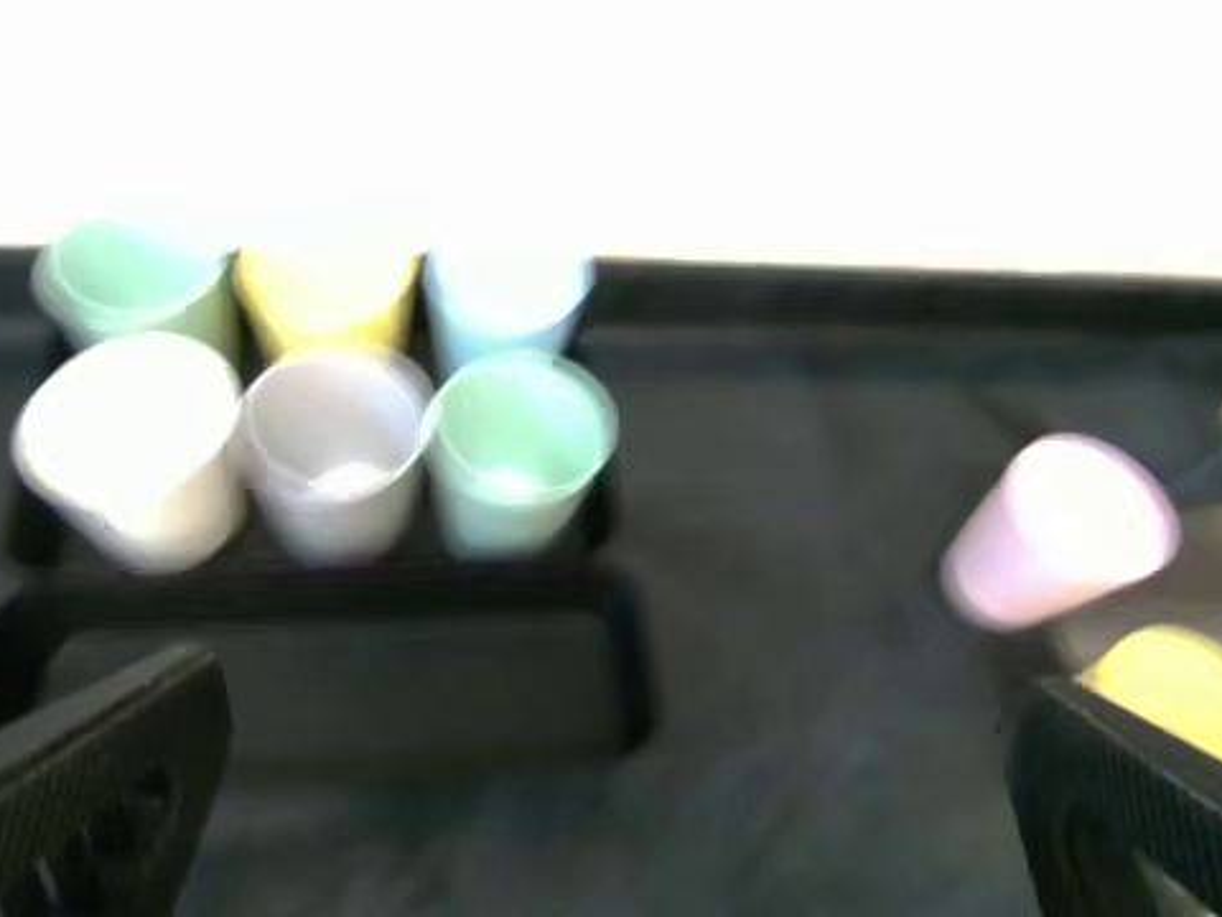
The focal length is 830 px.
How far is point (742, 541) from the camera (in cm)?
45.2
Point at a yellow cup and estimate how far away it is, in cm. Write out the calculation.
Pixel: (324, 294)
Endpoints: (246, 303), (414, 295)
Span in the image = sqrt((414 - 246)**2 + (303 - 295)**2) = 168 px
Real span ~ 7.5 cm
Distance = focal length * real span / span in the image = 830 * 7.5 / 168 = 37.1 cm
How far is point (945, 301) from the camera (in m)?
0.528
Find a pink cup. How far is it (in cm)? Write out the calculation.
Pixel: (1070, 533)
Endpoints: (1020, 455), (1082, 603)
Span in the image = sqrt((1082 - 1020)**2 + (603 - 455)**2) = 160 px
Real span ~ 7.6 cm
Distance = focal length * real span / span in the image = 830 * 7.6 / 160 = 39.4 cm
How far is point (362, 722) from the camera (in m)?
0.359
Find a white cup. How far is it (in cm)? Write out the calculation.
Pixel: (126, 421)
Endpoints: (64, 364), (238, 525)
Span in the image = sqrt((238 - 64)**2 + (525 - 364)**2) = 237 px
Real span ~ 9.4 cm
Distance = focal length * real span / span in the image = 830 * 9.4 / 237 = 32.9 cm
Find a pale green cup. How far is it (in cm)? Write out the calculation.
Pixel: (523, 411)
Endpoints: (521, 352), (521, 554)
Span in the image = 554 - 352 = 202 px
Real span ~ 9.0 cm
Distance = focal length * real span / span in the image = 830 * 9.0 / 202 = 37.0 cm
